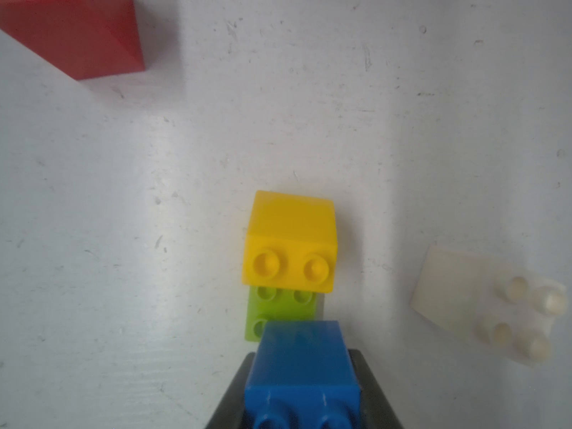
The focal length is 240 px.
**Estimate the distance from the camera to the yellow brick at pixel (290, 241). Report lengths in cm. Format: JSON**
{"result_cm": 8.3}

**Find the depth of the blue brick at pixel (301, 356). Report lengths in cm. Format: JSON**
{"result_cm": 7.8}

**What depth would a depth sensor at the camera report for the lime-green brick at pixel (281, 307) (cm)? Format: JSON**
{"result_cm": 9.9}

**what is distance of the point at (415, 200) to the camera
Report lengths in cm. Format: JSON**
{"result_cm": 12.1}

**Find the depth of the point at (186, 402). Report lengths in cm. Format: JSON**
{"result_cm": 11.1}

**What is the distance between the lime-green brick at pixel (281, 307) and the point at (165, 164), measured point to point (cm)? Format: JSON**
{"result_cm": 7.9}

